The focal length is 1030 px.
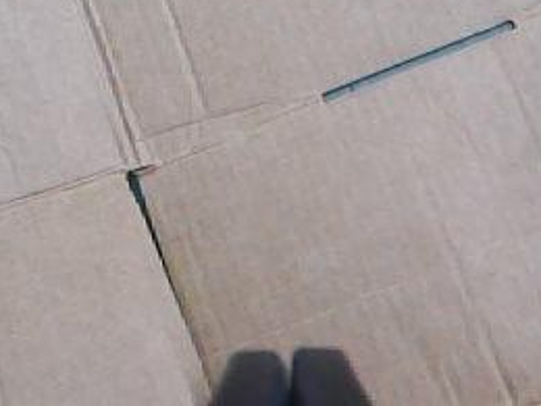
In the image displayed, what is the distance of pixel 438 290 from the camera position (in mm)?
279

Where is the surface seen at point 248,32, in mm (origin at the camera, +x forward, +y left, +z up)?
(296, 6, 50)

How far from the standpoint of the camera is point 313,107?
0.952 feet

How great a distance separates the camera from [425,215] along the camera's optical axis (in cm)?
28.2

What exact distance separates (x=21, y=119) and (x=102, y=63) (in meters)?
0.028

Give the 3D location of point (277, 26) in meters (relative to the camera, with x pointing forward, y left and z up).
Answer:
(0.295, -0.002, 0.051)

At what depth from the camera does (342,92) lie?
0.951 feet

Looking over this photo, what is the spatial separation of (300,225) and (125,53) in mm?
73

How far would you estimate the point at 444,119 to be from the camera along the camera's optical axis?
0.285m

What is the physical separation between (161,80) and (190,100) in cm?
1.1

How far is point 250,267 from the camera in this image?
286 mm

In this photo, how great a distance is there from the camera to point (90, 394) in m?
0.257

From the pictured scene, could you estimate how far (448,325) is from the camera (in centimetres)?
27.7

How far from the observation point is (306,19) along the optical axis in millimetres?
294

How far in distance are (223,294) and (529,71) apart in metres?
0.105

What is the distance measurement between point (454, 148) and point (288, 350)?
0.072 metres

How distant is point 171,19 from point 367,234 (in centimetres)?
8.5

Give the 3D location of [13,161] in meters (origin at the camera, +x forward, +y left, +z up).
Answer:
(0.295, 0.073, 0.012)
